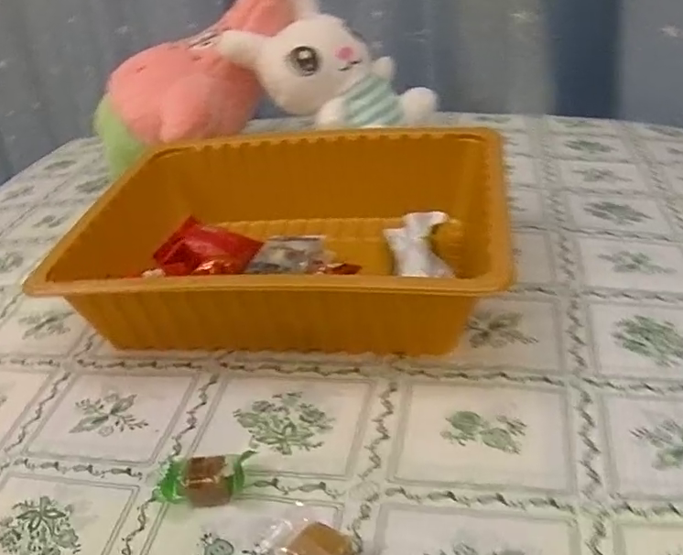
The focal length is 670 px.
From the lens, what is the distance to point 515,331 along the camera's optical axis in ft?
1.276

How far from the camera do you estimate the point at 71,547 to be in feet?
0.913

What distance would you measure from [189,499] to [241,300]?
4.38 inches

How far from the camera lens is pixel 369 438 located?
1.060 ft

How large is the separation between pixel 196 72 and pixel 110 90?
9.3 centimetres

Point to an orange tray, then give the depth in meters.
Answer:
(279,331), 0.379 meters

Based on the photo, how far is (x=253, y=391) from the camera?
1.195ft

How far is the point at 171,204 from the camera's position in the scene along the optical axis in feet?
1.747

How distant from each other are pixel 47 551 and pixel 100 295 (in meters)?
0.141

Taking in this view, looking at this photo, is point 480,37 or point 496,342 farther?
point 480,37

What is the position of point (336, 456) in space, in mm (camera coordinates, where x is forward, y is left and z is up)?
(313, 2, -83)

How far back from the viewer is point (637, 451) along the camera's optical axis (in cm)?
29.6

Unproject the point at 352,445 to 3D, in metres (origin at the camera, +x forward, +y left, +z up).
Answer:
(0.319, -0.005, -0.080)

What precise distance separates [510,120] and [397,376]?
49.1cm

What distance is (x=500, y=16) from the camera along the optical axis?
0.741m

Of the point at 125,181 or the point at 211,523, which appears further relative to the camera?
the point at 125,181

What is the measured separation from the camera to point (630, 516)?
10.33 inches

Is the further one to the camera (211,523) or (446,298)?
(446,298)
